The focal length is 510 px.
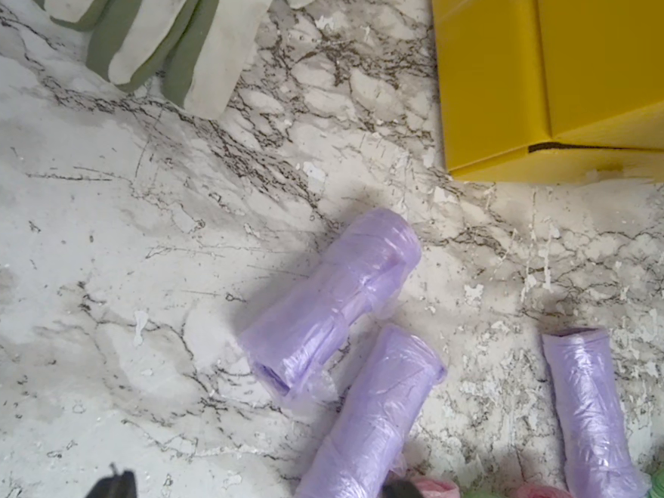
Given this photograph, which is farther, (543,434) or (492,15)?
(543,434)

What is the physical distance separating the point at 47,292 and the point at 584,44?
10.50 inches

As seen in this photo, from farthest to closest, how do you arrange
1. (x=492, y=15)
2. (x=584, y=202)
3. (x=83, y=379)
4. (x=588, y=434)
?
1. (x=584, y=202)
2. (x=588, y=434)
3. (x=492, y=15)
4. (x=83, y=379)

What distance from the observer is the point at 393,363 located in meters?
0.270

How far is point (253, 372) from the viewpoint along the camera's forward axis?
25.9 cm

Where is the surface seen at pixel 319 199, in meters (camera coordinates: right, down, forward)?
(-0.009, -0.026, 0.285)

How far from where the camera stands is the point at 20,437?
206mm

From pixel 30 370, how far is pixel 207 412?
8.4cm

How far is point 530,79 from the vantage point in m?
0.271

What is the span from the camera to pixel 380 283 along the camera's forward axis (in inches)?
10.29

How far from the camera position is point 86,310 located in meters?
0.222

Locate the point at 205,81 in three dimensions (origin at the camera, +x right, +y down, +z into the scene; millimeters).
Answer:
(-66, -81, 249)

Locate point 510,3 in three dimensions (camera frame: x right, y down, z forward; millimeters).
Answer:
(90, -121, 277)

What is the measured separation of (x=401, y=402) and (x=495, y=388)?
0.093 metres

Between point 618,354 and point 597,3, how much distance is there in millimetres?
232

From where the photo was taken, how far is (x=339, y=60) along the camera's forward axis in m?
0.298

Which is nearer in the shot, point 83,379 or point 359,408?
point 83,379

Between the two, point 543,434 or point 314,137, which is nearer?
point 314,137

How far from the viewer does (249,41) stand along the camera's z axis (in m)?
0.264

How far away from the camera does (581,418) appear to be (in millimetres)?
334

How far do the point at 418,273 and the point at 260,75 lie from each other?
0.462ft

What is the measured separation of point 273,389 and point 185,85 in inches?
5.78

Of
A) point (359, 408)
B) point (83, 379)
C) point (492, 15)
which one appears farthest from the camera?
point (492, 15)
